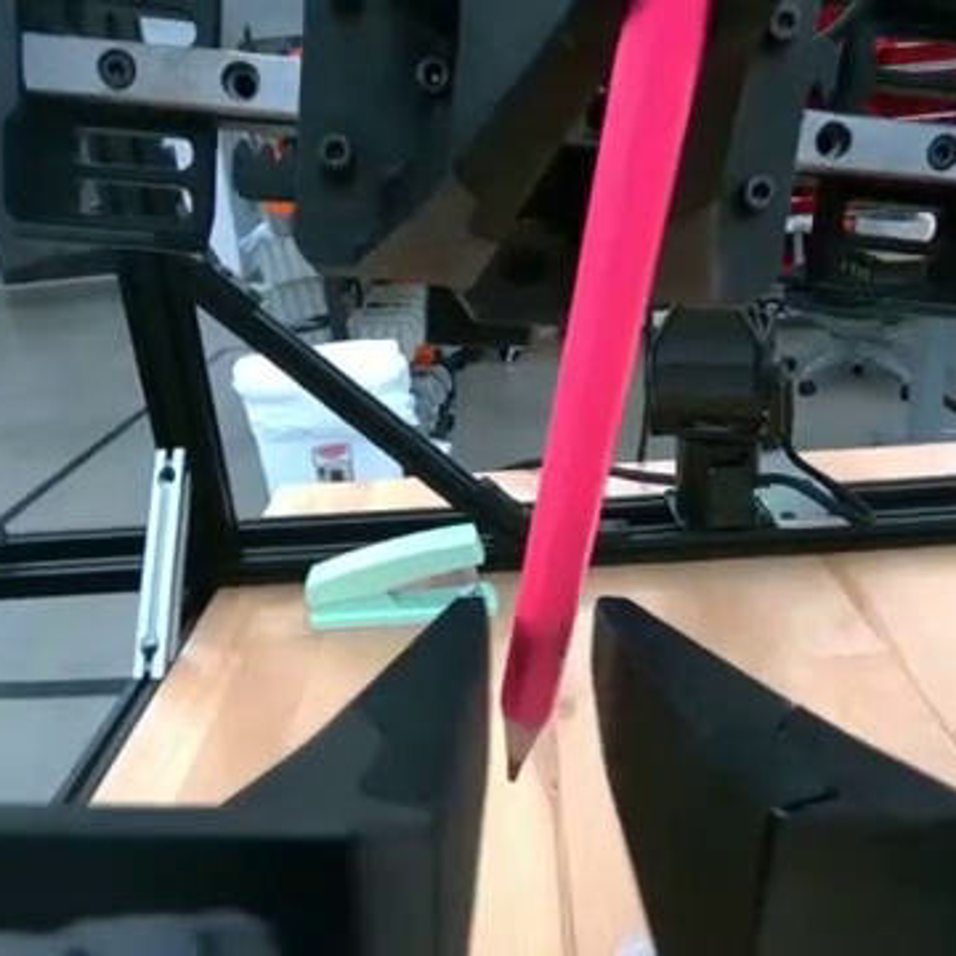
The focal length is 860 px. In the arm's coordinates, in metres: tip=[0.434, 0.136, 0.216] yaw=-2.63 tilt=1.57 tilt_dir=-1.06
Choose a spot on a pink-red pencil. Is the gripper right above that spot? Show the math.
Pink-red pencil: at (659, 49)
Going straight down, the gripper lands at: (539, 628)
Offset right in the image ~ 0.015 m
Offset up in the image ~ -0.012 m (measured in the arm's xy plane; from this camera angle, the point appears above the landing spot)
Image right, in the arm's axes = (cos(yaw), sin(yaw)) = (cos(-2.63), sin(-2.63)) = (-0.872, -0.490)
Image up, in the arm's axes = (-sin(yaw), cos(yaw)) = (0.490, -0.872)
Move = offset right * image right + offset up * image up = 0.015 * (-0.872, -0.490) + (-0.012) * (0.490, -0.872) = (-0.019, 0.003) m
New position = tip + move = (0.434, 0.136) + (-0.019, 0.003) = (0.415, 0.139) m
Length of the move = sqrt((-0.019)**2 + 0.003**2) = 0.019 m
Lined up (within 0.02 m)? 0.019 < 0.02, so yes
